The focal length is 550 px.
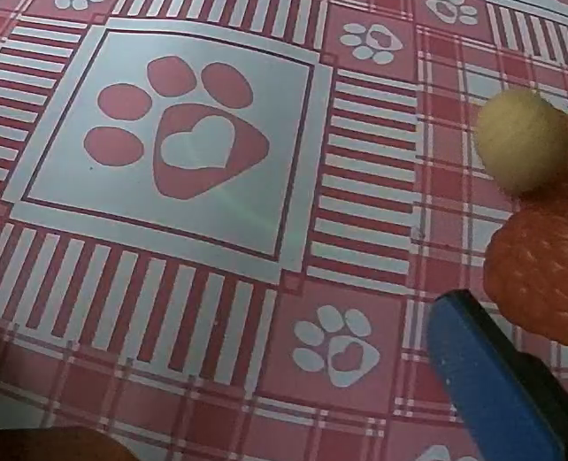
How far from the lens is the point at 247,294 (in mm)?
120

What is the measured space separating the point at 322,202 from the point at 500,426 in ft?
0.227

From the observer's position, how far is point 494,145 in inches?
5.24

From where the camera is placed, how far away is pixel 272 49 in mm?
153

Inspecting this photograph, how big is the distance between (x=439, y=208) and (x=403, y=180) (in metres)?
0.012

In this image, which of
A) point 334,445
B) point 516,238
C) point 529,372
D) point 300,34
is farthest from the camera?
point 300,34

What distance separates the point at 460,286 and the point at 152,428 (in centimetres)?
7.7

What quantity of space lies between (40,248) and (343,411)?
0.254ft

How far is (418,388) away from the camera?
0.116 metres

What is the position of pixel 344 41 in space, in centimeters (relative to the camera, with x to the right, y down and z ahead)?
(2.0, -5.7, 16.0)

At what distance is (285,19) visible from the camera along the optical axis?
6.31 inches

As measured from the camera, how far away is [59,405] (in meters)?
0.103

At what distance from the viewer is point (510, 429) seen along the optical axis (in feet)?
0.271

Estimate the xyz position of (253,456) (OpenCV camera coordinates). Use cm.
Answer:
(-0.5, 4.6, 10.5)

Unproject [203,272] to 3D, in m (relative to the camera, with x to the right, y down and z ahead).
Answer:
(-0.018, 0.009, 0.120)

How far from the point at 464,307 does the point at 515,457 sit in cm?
3.5

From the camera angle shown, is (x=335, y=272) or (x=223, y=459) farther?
(x=335, y=272)

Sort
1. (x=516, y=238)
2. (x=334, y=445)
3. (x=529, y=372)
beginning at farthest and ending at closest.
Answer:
(x=516, y=238) → (x=334, y=445) → (x=529, y=372)

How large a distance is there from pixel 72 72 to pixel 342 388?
0.111 meters

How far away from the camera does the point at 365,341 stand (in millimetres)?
119

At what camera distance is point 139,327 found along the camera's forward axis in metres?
0.113

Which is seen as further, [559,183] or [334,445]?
[559,183]

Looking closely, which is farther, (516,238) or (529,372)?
(516,238)
